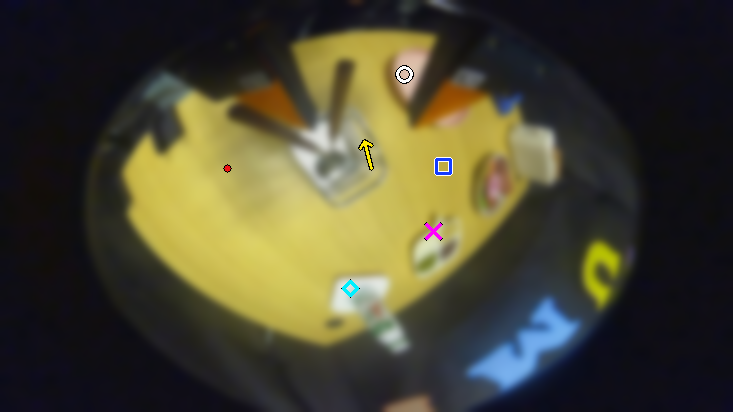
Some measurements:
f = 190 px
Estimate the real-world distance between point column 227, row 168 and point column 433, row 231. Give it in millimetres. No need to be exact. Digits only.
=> 402
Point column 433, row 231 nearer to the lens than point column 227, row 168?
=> no
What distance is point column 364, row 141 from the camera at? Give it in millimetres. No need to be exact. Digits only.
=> 271
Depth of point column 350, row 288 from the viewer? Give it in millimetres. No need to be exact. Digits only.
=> 349
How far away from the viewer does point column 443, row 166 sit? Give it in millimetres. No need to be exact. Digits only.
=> 349
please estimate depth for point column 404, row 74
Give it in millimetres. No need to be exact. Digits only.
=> 244
